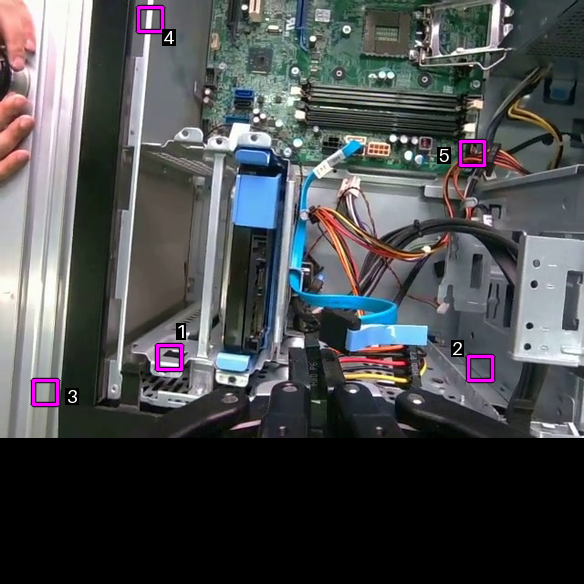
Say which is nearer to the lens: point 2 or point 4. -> Point 4
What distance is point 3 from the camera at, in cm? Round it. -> 37cm
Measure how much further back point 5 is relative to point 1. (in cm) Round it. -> 11cm
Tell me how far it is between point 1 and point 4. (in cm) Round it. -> 18cm
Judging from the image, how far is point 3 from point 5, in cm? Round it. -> 47cm
